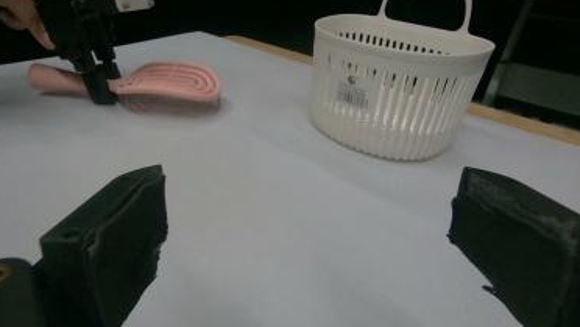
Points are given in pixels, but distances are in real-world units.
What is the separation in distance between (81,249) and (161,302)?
14.1 cm

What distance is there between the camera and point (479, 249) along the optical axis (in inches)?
3.39

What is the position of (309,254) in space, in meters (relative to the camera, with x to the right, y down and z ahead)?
(0.012, 0.059, 0.218)

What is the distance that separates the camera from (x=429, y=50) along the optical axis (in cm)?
35.0

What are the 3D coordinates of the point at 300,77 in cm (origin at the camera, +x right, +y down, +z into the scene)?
(1.4, -12.7, 50.1)

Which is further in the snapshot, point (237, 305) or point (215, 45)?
point (215, 45)

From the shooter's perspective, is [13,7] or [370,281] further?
[13,7]

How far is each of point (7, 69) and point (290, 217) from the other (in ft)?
1.606

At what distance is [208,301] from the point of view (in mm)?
185

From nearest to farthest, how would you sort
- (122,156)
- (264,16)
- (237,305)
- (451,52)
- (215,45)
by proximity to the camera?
(237,305), (122,156), (451,52), (215,45), (264,16)

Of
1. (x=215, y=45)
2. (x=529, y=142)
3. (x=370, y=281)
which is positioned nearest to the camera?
(x=370, y=281)

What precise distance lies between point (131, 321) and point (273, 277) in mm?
80

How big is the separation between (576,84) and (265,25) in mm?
1341

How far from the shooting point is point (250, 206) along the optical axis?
253 mm

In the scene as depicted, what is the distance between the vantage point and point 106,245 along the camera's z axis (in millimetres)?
64

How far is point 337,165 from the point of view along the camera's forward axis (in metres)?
0.308

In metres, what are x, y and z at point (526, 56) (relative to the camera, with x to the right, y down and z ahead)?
(1.021, -0.463, 1.510)

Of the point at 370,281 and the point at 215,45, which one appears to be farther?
the point at 215,45

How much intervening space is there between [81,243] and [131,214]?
1.5 cm

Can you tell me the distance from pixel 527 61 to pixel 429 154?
1.561 metres

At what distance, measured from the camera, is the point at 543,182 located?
0.307m

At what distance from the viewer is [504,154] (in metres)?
0.345

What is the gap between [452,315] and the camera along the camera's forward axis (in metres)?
0.189
